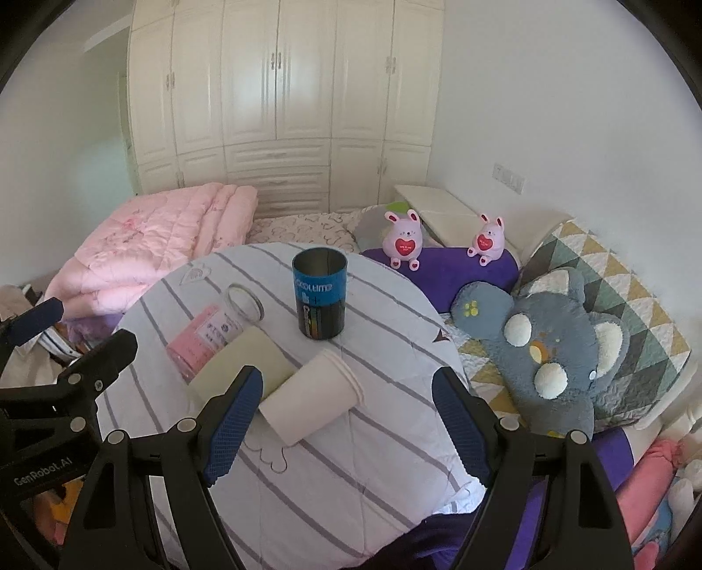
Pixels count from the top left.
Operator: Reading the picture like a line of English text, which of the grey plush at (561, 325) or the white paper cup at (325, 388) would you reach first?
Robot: the white paper cup
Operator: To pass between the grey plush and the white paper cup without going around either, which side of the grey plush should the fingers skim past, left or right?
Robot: left
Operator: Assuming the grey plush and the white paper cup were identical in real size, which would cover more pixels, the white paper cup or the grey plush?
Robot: the white paper cup
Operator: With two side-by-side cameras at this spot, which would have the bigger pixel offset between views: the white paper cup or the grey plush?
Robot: the white paper cup
